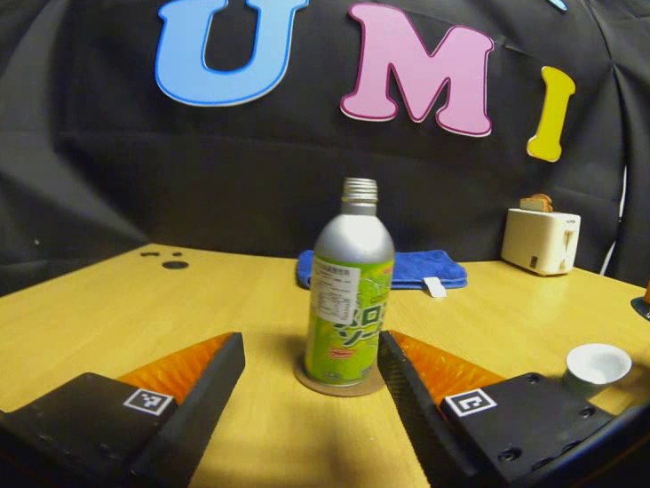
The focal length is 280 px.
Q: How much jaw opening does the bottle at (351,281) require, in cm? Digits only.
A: 5.8
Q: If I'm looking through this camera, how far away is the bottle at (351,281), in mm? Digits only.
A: 190
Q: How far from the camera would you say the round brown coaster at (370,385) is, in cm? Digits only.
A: 20.0
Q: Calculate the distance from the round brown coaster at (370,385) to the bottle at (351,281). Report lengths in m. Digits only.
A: 0.124
